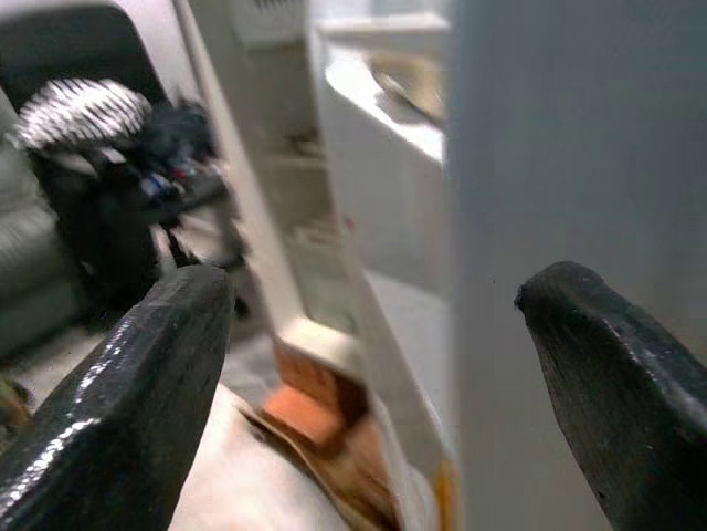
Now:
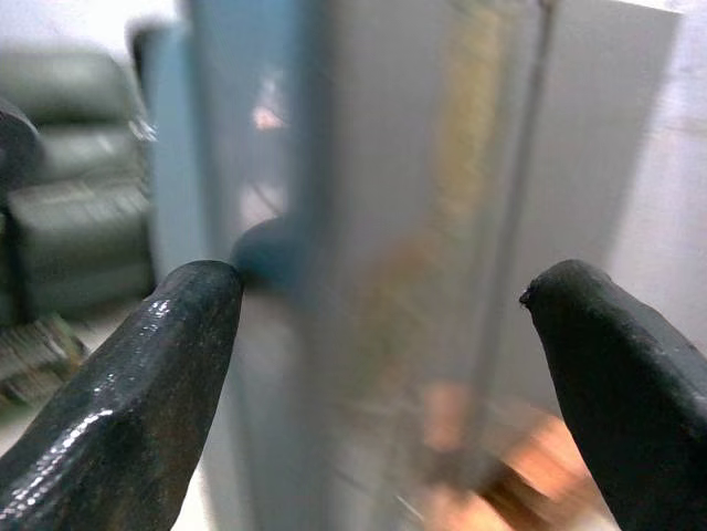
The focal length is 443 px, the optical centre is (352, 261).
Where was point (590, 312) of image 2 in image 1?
on the gripper
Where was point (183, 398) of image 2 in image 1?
on the gripper
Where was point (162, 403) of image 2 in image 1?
on the gripper
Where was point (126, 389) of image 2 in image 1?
on the gripper
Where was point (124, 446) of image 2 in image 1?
on the gripper
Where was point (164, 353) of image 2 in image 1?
on the gripper
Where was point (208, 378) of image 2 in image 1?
on the gripper
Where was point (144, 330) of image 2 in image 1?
on the gripper
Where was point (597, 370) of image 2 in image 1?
on the gripper
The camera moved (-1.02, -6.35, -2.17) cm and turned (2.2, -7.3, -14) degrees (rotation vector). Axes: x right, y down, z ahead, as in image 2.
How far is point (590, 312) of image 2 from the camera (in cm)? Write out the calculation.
Match in image 1: it moves with the camera, so can't triangulate
Depth by eye ≈ 7.7 cm
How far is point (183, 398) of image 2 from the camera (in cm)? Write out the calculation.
Match in image 1: it moves with the camera, so can't triangulate
Depth by eye ≈ 6.7 cm
